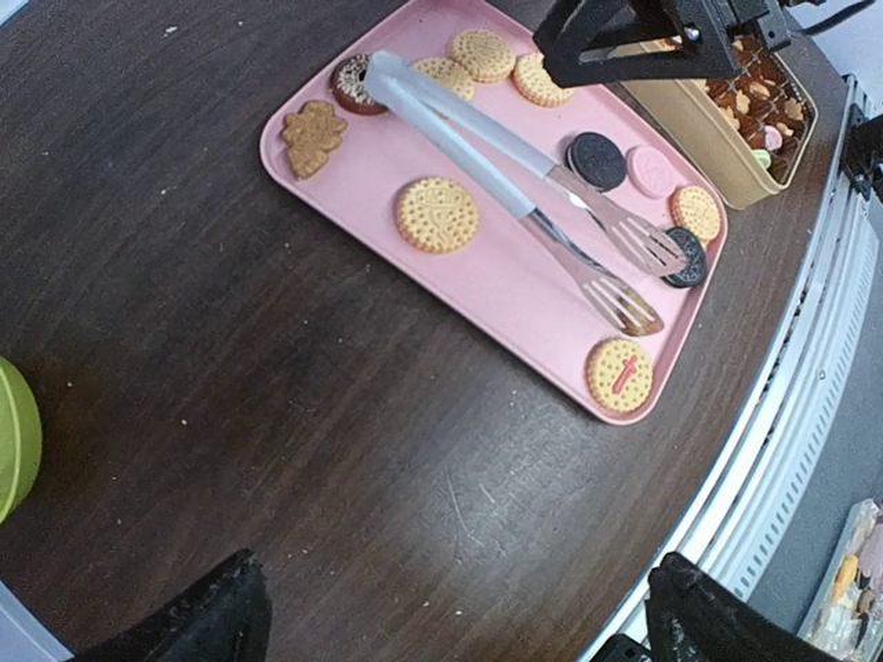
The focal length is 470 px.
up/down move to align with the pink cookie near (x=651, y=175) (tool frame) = Up 7.4 cm
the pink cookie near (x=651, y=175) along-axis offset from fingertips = 28.2 cm
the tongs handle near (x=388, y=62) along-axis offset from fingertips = 22.7 cm
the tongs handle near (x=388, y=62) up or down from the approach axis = Up
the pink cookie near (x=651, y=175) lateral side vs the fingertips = Right
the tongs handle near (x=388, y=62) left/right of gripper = Left
